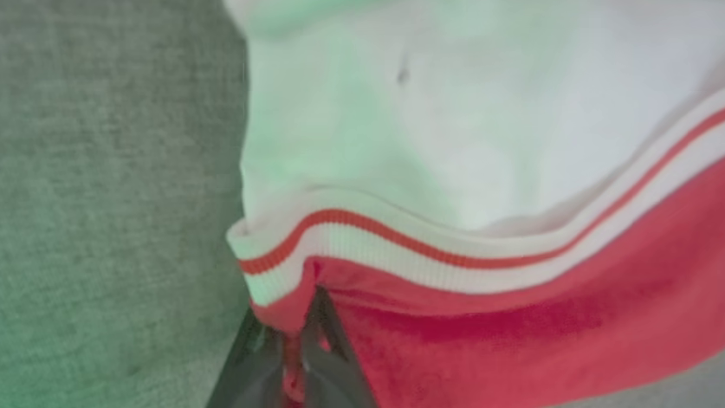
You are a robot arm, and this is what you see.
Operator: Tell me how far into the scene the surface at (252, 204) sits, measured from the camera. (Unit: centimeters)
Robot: 7.6 cm.
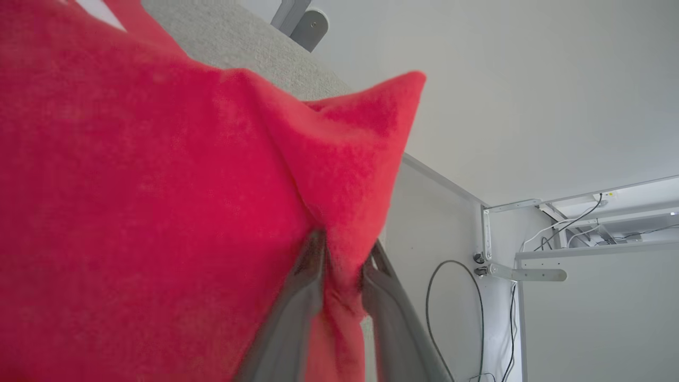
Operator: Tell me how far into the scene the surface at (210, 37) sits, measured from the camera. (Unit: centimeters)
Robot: 19.5 cm.
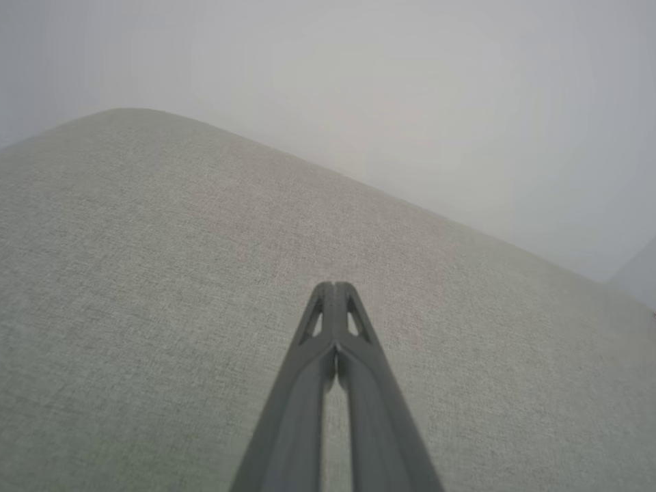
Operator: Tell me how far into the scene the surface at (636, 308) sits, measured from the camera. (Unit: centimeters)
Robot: 42.7 cm.
